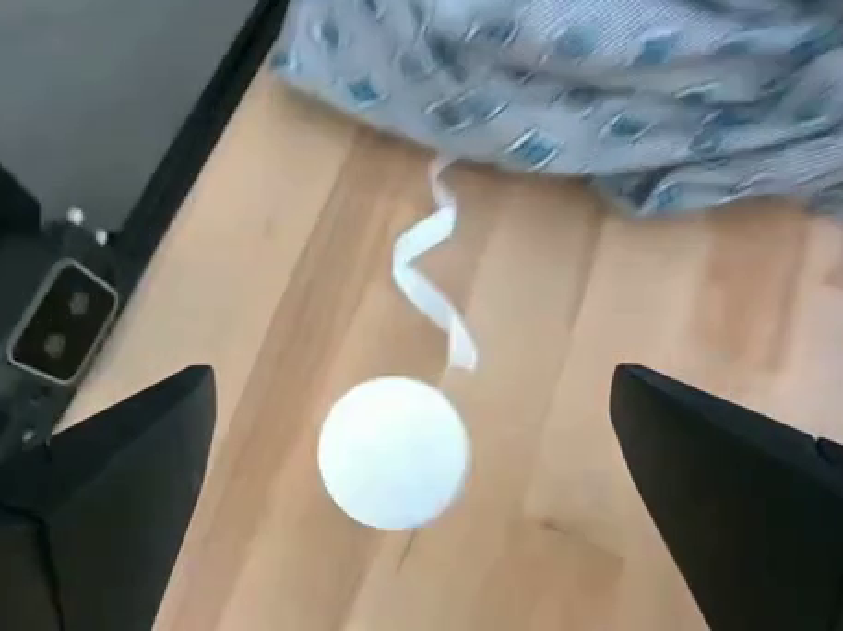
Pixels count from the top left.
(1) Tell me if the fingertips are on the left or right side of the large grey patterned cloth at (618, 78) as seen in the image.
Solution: left
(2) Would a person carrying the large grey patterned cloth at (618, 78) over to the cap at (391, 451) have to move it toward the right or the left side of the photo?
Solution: left
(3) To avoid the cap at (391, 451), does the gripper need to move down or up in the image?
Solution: up
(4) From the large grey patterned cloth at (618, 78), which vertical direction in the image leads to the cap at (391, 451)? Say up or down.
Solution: down
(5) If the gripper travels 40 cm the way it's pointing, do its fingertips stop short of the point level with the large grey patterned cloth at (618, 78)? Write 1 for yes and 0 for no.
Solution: 0
